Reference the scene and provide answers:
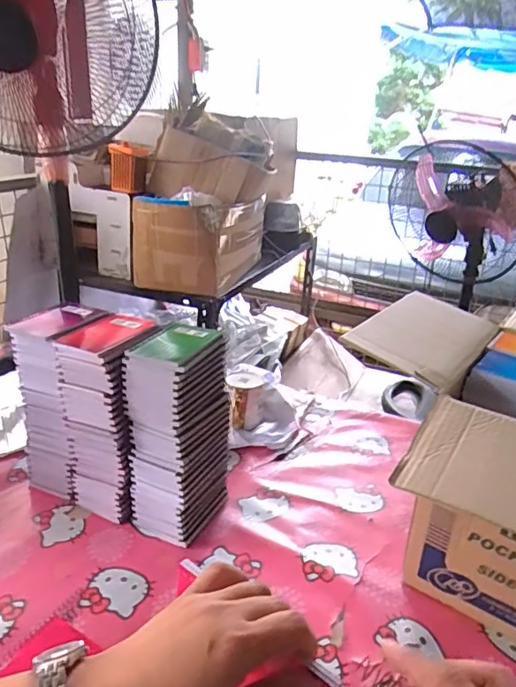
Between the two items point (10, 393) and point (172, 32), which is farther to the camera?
point (172, 32)

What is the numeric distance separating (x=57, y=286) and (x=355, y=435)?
87.2 cm

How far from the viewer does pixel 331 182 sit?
1.970 meters

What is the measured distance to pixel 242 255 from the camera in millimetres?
1380

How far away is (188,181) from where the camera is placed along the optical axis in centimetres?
127.0

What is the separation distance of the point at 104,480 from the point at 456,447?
50.4 centimetres

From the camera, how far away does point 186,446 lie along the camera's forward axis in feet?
2.393

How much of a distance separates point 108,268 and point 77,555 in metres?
0.799

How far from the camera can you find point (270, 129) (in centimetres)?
173.6

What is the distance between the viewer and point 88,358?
70.3 cm

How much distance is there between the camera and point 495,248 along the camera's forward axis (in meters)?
1.597

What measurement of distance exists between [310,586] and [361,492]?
221 millimetres

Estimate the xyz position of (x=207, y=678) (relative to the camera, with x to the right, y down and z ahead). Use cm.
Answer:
(-2.7, 17.7, 28.1)

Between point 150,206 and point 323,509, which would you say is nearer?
point 323,509

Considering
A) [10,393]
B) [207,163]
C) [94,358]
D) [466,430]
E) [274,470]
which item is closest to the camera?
[466,430]

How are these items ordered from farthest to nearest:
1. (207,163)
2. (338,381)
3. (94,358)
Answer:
1. (338,381)
2. (207,163)
3. (94,358)

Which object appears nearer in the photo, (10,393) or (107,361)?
(107,361)

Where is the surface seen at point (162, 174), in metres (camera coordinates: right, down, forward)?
(-0.225, -0.397, 1.251)

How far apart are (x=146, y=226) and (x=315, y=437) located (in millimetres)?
624

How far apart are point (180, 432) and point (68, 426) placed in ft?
0.611

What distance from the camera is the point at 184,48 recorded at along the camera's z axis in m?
1.986

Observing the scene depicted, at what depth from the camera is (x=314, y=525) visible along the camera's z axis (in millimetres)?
819

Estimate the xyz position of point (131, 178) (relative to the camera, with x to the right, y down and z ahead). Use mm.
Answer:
(-321, -417, 1351)
